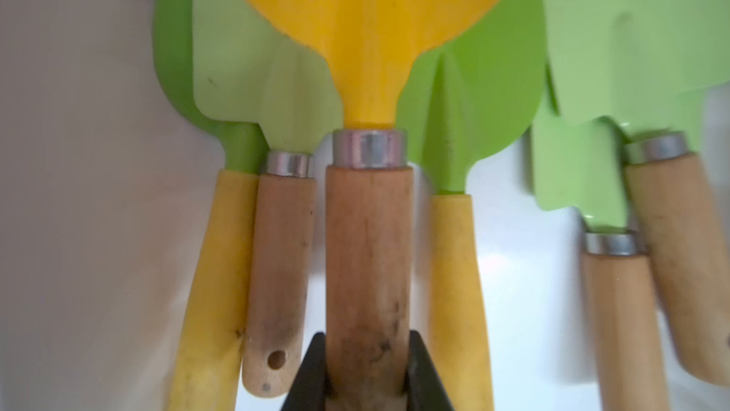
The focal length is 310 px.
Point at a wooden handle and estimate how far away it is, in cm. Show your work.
Location: (370, 197)
Opposite edges: (327, 311), (408, 311)
Apparent size = 408 − 327 = 81 px
Physical size ≈ 1.9 cm
Distance = focal length × physical size / apparent size = 310 × 1.9 / 81 = 7.3 cm
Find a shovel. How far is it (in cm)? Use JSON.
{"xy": [470, 97], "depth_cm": 11.9}
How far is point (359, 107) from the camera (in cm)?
7.1
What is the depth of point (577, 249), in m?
0.137
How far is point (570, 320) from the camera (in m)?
0.142
